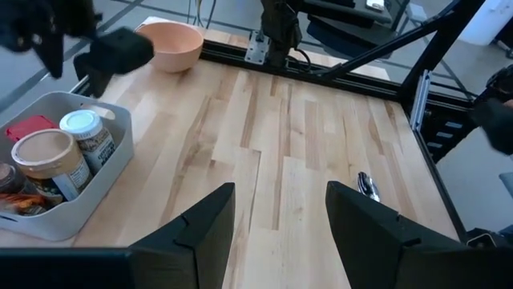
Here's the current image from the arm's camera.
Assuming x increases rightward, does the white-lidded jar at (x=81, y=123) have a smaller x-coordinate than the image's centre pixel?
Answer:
yes
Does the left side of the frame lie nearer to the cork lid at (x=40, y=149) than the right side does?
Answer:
yes
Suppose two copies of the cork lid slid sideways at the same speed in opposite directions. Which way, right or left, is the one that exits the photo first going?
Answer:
left
